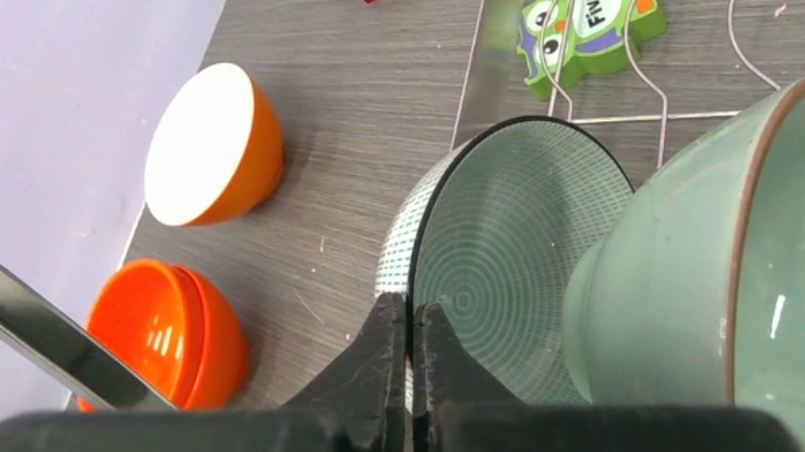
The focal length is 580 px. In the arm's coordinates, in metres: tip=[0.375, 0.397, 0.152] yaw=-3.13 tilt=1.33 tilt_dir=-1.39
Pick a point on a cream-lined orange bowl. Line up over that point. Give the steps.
Cream-lined orange bowl: at (214, 162)
Where the gripper would land: (500, 348)
Gap right in the picture ~ -0.217 m
Gap up in the picture ~ 0.160 m
Picture right, in the arm's axes = (cos(yaw), sin(yaw)) = (cos(-3.13), sin(-3.13)) = (-1.000, -0.012)
Picture up, in the arm's axes = (-sin(yaw), cos(yaw)) = (0.012, -1.000)
Move = gap right * picture right + gap up * picture up = -0.217 * (-1.000, -0.012) + 0.160 * (0.012, -1.000) = (0.219, -0.157) m
New position = tip + move = (0.375, 0.397) + (0.219, -0.157) = (0.594, 0.240) m
Distance to move = sqrt(0.219**2 + (-0.157)**2) = 0.269 m
Lined up to begin with (within 0.02 m)? 0.269 >= 0.02, so no
